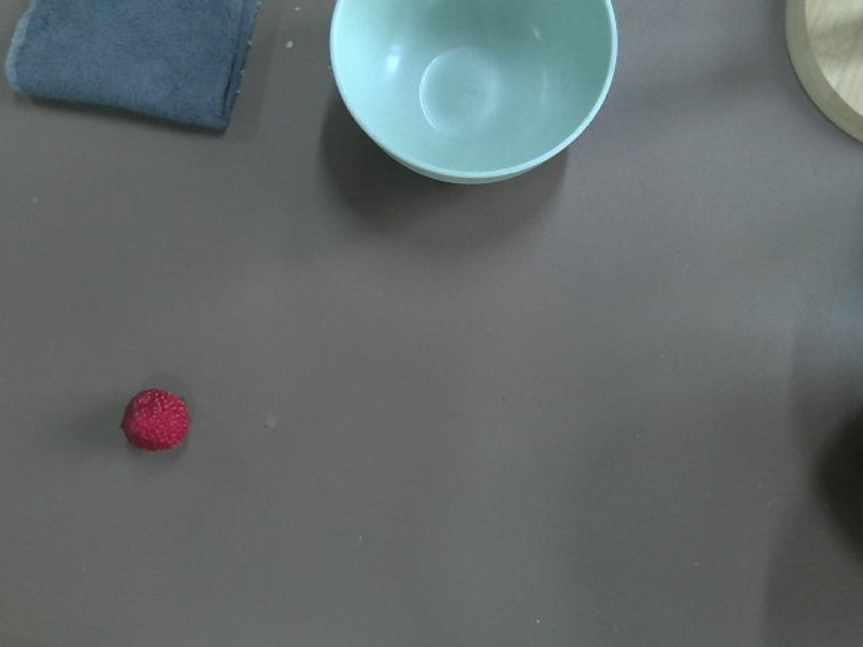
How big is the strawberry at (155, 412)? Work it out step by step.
True size ≈ 3.1 cm
Edge pixels: (155, 388), (155, 450)
Apparent size = 450 − 388 = 62 px
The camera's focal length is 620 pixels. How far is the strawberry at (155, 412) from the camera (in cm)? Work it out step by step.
Distance from the camera = focal length × true size / apparent size = 620 × 3.1 / 62 = 31.0 cm
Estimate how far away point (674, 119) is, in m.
0.344
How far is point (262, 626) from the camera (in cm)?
32.0
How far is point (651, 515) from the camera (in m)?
0.323
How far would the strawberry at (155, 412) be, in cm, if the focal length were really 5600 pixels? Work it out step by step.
Distance from the camera = focal length × true size / apparent size = 5600 × 3.1 / 62 = 280.0 cm
